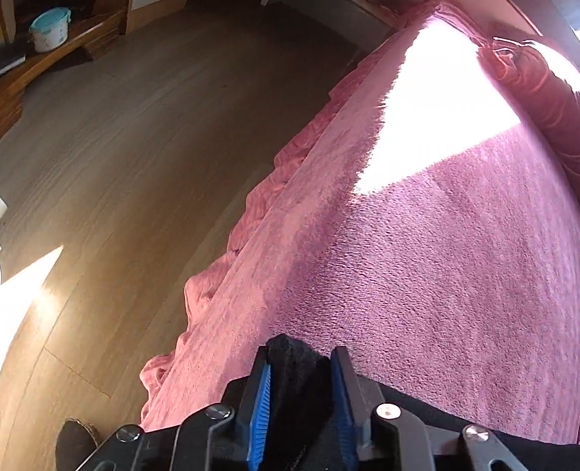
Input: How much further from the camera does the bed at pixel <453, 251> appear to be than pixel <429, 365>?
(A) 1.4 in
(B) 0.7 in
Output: A
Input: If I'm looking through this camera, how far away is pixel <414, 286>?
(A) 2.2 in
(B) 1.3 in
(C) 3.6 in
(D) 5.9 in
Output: D
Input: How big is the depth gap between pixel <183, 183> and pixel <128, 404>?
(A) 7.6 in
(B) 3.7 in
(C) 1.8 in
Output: A
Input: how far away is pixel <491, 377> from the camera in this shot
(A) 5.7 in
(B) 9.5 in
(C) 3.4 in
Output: A
